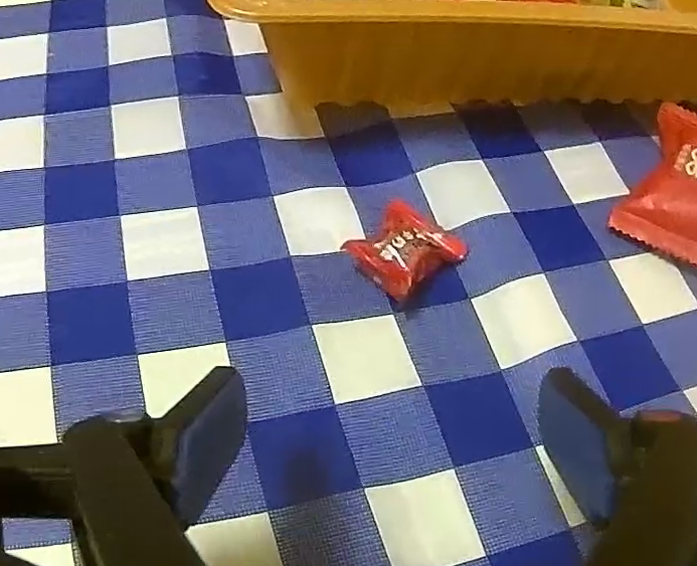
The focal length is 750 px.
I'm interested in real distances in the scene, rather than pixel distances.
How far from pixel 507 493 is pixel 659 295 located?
0.321 ft

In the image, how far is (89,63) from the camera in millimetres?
301

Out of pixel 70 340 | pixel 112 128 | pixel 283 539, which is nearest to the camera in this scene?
pixel 283 539

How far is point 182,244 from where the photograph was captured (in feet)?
0.832

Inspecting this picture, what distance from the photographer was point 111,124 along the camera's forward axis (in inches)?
11.08

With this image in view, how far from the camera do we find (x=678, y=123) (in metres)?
0.282

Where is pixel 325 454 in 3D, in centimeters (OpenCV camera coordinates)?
(-0.7, 5.0, 21.5)

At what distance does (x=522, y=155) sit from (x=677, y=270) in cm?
7.7

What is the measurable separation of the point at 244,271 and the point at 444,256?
0.069m

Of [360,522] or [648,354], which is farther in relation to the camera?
[648,354]

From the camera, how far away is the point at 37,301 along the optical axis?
0.232 metres

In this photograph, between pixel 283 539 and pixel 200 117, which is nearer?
pixel 283 539

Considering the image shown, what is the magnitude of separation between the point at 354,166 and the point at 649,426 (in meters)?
0.200

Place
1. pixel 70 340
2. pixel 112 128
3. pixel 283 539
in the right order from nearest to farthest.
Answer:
pixel 283 539
pixel 70 340
pixel 112 128

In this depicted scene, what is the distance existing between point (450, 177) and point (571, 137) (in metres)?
0.061

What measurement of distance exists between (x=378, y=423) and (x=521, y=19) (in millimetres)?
141

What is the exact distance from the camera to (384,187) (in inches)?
10.92

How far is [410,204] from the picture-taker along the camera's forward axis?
0.898 ft

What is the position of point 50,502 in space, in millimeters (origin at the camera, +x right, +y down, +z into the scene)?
(-38, 29, 88)

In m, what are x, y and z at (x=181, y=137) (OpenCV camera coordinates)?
(-0.065, -0.055, 0.281)

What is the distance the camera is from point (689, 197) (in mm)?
255

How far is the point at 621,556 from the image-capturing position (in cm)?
6.8
